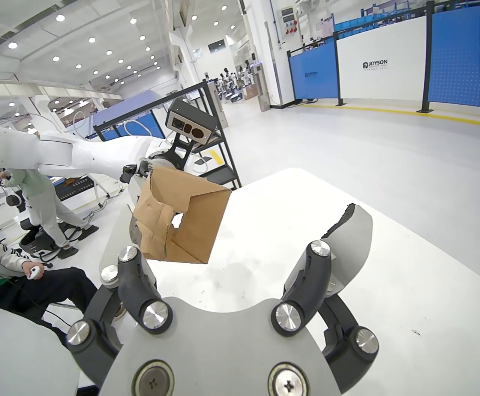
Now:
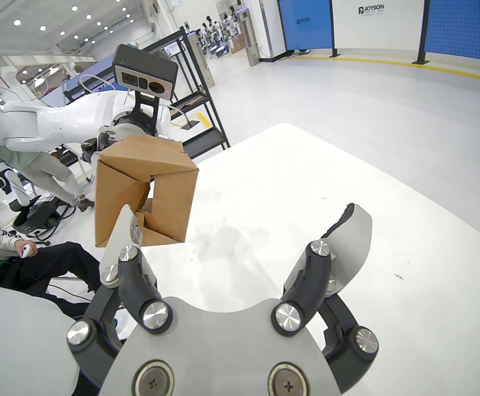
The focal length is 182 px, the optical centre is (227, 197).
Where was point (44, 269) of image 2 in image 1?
[44, 293]
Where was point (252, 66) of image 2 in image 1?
[263, 111]
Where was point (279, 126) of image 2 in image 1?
[290, 169]
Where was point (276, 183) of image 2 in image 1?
[289, 225]
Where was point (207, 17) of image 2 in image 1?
[224, 69]
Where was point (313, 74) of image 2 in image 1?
[320, 120]
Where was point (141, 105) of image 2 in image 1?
[177, 148]
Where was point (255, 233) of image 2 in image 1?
[268, 276]
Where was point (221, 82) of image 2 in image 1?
[234, 124]
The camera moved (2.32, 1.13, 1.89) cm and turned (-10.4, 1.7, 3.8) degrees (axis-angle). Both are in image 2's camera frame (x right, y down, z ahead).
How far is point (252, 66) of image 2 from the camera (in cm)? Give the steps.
Match in image 1: (263, 111)
Lens distortion: too large to triangulate
Depth ≈ 414.7 cm
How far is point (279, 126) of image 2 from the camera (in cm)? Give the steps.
Match in image 1: (290, 169)
Lens distortion: small
Without the rotation = (290, 169) rotated by (10.4, -1.7, -3.8) degrees = (284, 130)
Shift in x = 284 − 279 = 5 px, too small to triangulate
Depth ≈ 63.1 cm
